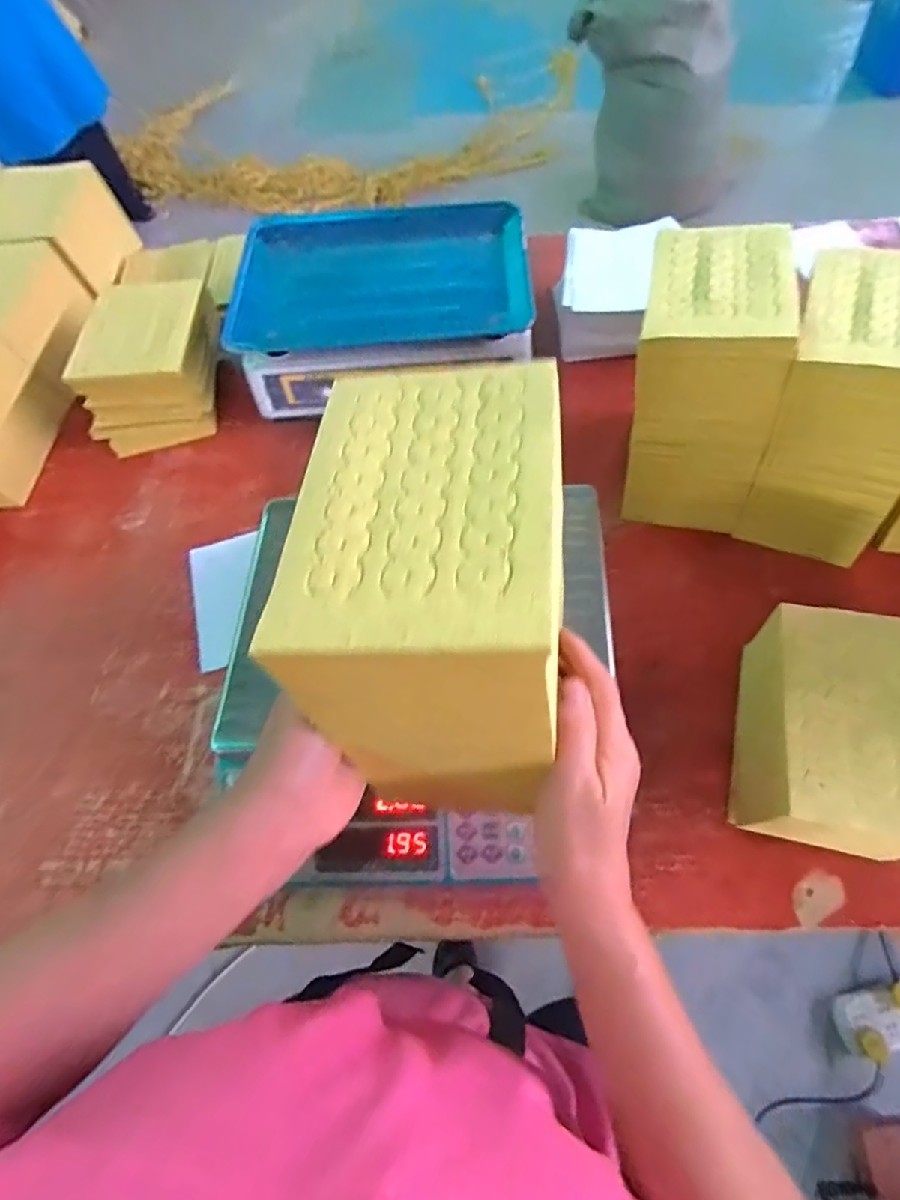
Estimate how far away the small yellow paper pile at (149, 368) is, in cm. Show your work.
Endpoints: (134, 284), (134, 456)
Actual size ≈ 20.3 cm
Size in pixels = 456 − 284 = 172 px
Focal length ≈ 590 px
Depth = focal length × actual size / size in pixels = 590 × 20.3 / 172 = 69.6 cm
